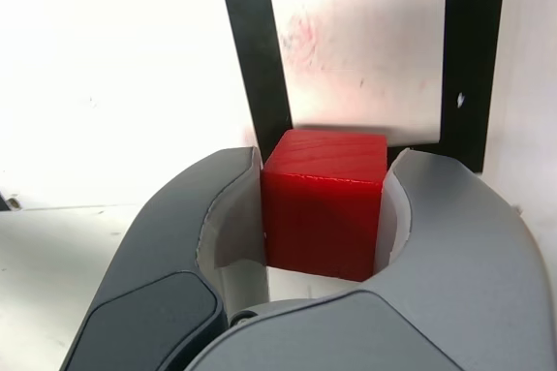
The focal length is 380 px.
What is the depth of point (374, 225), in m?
0.118
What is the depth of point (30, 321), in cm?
30.9
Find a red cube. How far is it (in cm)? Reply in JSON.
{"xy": [323, 203], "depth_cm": 12.0}
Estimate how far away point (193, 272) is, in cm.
7.5
